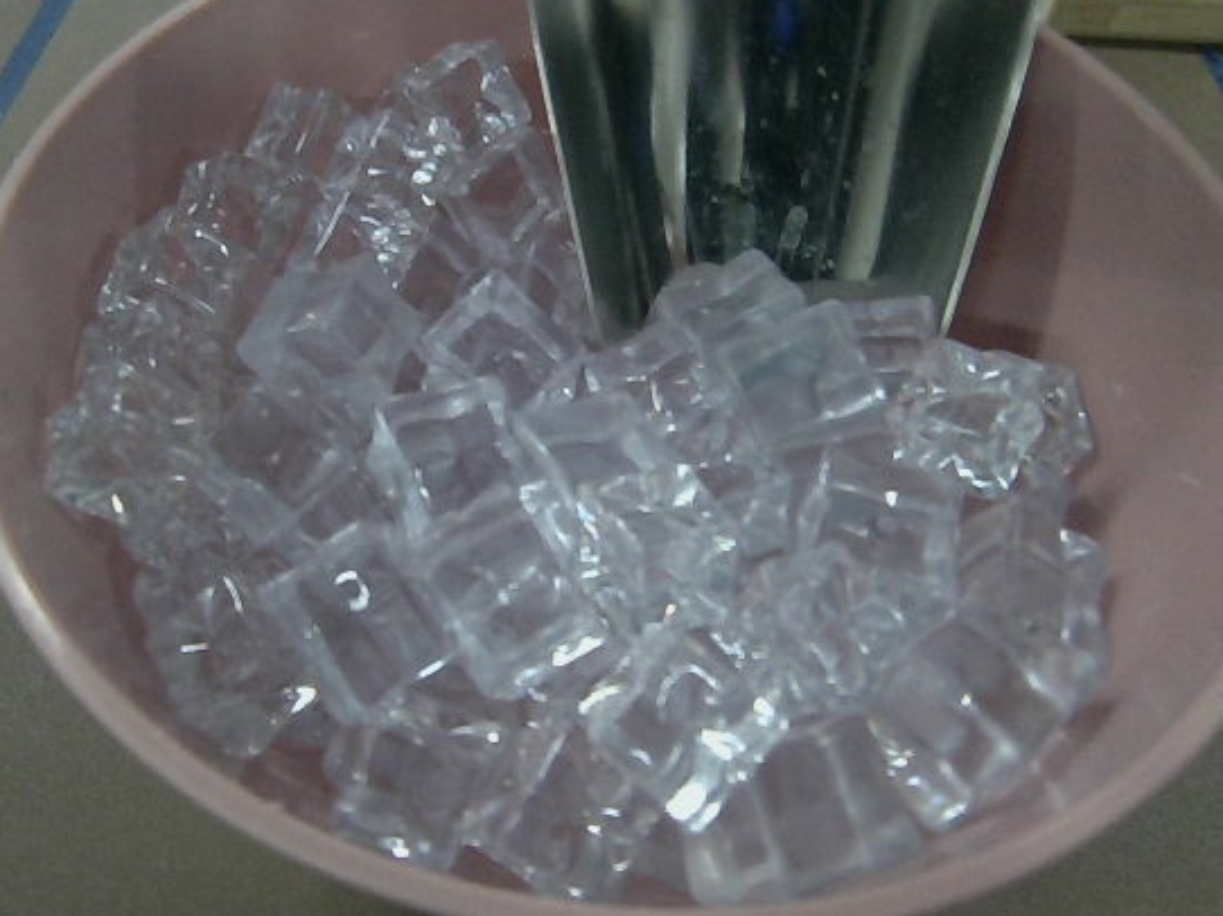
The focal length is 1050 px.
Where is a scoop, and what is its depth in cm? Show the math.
Location: (784, 48)
Edge pixels: (547, 100), (1016, 100)
Size in the image = 1016 − 547 = 469 px
True size ≈ 8.4 cm
Depth = focal length × true size / size in the image = 1050 × 8.4 / 469 = 18.8 cm
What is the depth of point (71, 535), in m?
0.15
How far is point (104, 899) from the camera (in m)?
0.20
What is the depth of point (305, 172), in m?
0.22
